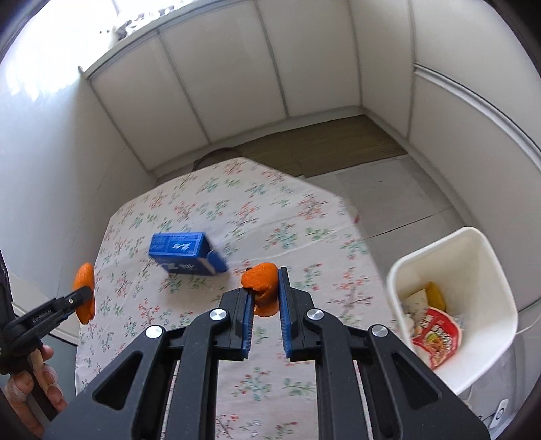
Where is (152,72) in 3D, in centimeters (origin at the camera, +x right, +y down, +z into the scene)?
(-47.8, -63.7, 60.3)

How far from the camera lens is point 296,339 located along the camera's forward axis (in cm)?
6.3

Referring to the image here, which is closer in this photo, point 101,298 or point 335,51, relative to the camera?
point 101,298

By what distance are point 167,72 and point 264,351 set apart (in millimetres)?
976

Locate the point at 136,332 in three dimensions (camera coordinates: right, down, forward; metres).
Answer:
(-0.225, 0.186, 0.274)

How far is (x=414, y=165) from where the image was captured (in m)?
0.661

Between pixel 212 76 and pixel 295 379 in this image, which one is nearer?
pixel 295 379

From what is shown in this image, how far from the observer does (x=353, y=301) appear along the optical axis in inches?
9.15

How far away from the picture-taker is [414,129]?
555 mm

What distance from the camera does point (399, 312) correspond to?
20.0 centimetres

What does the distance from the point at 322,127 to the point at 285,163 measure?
0.321 meters

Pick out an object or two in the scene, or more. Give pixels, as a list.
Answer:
- white trash bin (490, 264)
- red wrapper (436, 334)

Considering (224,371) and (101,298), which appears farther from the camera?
(101,298)

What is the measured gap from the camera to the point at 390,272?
0.235m

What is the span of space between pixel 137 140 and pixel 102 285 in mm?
787

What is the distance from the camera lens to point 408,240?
1.663ft

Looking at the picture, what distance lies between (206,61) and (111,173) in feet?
2.028

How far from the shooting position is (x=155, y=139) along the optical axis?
2.826 ft
